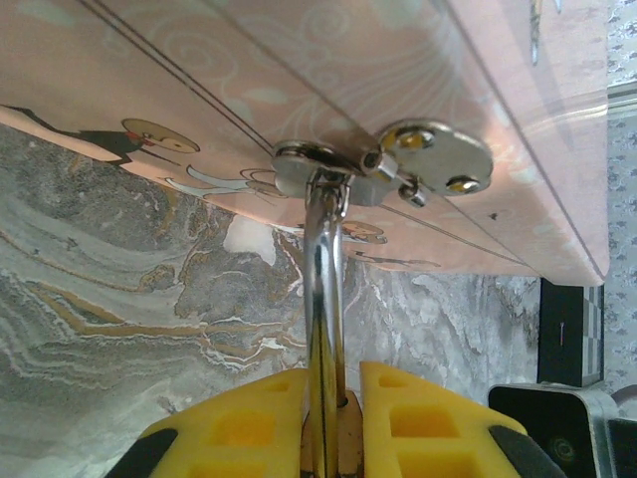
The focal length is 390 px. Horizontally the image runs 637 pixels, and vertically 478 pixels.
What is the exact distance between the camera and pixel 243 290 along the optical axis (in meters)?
0.123

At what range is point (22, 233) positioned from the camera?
80 mm

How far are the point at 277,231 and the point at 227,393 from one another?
2.65 inches

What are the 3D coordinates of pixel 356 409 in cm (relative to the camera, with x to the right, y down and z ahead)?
(0.7, 3.3, 7.6)

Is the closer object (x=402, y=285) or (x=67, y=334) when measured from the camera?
(x=67, y=334)

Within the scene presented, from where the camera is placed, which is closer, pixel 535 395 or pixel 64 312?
pixel 64 312

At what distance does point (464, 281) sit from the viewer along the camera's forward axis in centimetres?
26.1

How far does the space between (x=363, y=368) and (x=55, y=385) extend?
0.067 meters

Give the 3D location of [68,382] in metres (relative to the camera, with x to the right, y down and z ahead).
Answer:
(-0.057, 0.032, 0.086)

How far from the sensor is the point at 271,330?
0.131 metres

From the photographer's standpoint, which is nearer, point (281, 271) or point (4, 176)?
point (4, 176)

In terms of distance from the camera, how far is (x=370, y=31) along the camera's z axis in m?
0.035

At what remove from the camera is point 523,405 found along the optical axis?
0.158 meters

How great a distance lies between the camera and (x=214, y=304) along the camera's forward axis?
11.5cm

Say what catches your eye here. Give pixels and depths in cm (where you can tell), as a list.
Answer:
- pink tin [300,90]: 4.6 cm
- metal hasp [398,160]: 5.7 cm
- silver shackle [323,289]

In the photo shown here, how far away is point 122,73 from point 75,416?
78 mm

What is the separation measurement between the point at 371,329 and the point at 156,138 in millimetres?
132

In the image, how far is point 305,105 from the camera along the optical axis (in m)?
0.049
